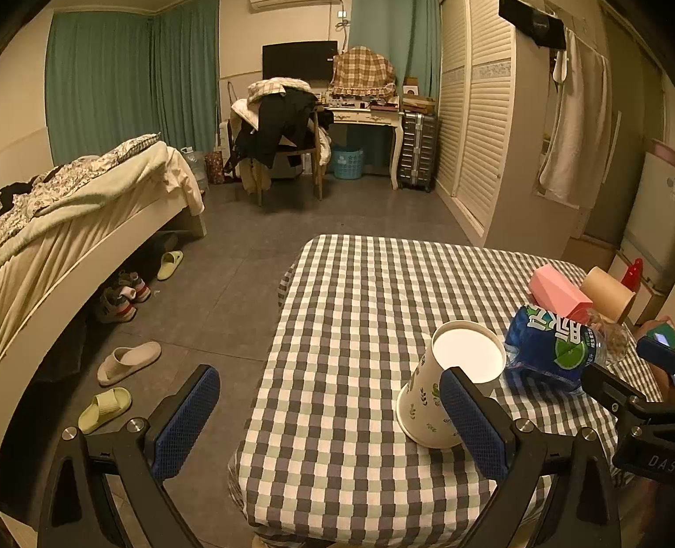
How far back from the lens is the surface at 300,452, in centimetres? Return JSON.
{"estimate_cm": 16.3}

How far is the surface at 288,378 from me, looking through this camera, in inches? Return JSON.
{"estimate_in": 8.4}

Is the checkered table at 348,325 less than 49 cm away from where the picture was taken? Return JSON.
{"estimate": true}

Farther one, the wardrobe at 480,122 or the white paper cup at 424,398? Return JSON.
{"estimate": "wardrobe"}

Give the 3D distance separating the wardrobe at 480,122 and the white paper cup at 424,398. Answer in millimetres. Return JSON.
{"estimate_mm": 1821}

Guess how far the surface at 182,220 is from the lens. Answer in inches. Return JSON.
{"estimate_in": 56.8}

